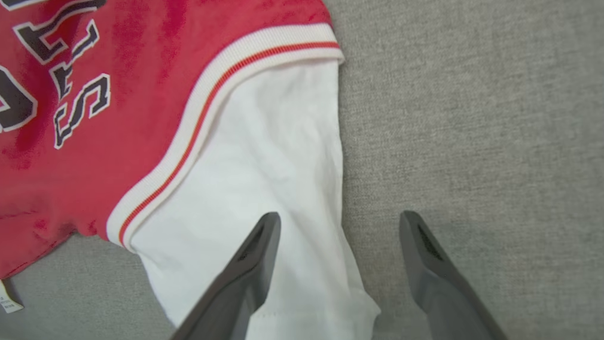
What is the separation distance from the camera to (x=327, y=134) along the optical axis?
4.86 inches

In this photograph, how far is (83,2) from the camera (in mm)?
191

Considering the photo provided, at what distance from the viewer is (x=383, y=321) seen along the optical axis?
12.5 cm

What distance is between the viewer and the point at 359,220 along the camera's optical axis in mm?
126

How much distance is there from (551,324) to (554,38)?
0.103 metres

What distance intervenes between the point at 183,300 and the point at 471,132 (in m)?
0.139

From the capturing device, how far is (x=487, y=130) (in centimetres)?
10.4

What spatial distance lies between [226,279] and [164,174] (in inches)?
3.21

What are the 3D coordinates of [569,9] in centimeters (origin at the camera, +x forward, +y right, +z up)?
(8.9, 9.1, 5.5)

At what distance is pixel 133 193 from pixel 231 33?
0.087 m

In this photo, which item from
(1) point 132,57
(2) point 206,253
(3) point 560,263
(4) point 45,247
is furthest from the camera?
(4) point 45,247

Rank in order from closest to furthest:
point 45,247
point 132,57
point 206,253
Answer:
point 206,253, point 132,57, point 45,247

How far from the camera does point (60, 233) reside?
198mm

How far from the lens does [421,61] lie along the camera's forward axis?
113 mm

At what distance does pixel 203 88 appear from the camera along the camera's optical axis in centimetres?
13.1

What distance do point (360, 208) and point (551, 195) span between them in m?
0.071

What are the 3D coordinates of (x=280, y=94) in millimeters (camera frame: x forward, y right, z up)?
(121, -8, 30)

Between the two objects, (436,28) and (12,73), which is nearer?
(436,28)

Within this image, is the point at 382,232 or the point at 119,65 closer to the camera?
the point at 382,232

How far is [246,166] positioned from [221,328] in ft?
0.232

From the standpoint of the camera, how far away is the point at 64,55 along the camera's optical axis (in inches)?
8.05

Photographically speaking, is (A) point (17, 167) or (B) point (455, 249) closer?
(B) point (455, 249)

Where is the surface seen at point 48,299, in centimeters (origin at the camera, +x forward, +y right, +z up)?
(22.0, -17.8, -9.1)
